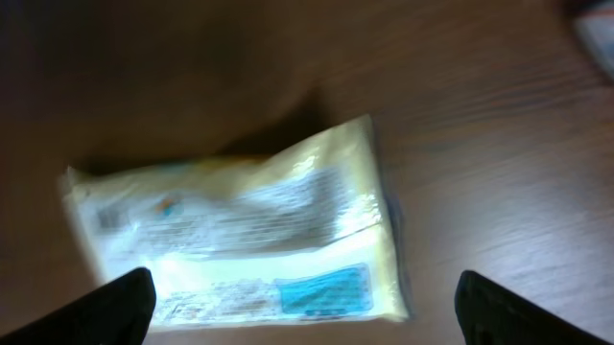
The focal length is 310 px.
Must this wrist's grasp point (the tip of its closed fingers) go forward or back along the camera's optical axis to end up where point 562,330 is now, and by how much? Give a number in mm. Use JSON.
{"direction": "back", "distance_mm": 35}

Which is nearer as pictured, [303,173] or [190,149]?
[303,173]

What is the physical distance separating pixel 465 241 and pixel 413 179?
0.185ft

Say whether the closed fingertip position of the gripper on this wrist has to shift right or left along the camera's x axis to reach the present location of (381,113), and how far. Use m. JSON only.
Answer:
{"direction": "right", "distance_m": 0.050}

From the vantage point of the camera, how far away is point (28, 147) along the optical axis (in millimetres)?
233

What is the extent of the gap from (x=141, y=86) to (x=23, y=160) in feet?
0.380

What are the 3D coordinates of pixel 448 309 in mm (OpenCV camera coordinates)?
(103, 98, 220)

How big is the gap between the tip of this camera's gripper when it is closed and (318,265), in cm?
10.6

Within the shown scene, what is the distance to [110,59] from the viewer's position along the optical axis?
0.698 ft

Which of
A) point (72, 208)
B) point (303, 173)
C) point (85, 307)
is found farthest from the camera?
point (72, 208)

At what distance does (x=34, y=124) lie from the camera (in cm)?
22.9

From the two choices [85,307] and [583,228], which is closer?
[85,307]

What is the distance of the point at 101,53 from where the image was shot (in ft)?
0.698

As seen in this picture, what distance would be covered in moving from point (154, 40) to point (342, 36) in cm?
12.5

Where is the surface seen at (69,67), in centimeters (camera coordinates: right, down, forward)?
(-16.5, -7.3, 21.7)

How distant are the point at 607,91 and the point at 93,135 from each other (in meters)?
0.337

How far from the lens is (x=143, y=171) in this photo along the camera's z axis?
223 millimetres

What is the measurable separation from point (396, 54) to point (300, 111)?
2.74 inches

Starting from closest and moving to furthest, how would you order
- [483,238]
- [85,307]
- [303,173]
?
[85,307]
[303,173]
[483,238]

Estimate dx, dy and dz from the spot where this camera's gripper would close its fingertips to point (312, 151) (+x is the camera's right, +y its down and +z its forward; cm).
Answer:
(0.5, -4.6, 8.9)

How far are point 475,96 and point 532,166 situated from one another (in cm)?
5.9

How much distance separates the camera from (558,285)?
20.8cm

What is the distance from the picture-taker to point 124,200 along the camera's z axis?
20.2 cm

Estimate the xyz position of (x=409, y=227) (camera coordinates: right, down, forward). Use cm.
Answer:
(7.2, 3.9, 21.2)

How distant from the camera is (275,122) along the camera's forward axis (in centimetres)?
20.8

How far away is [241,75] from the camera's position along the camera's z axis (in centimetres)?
20.5

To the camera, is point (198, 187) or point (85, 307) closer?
point (85, 307)
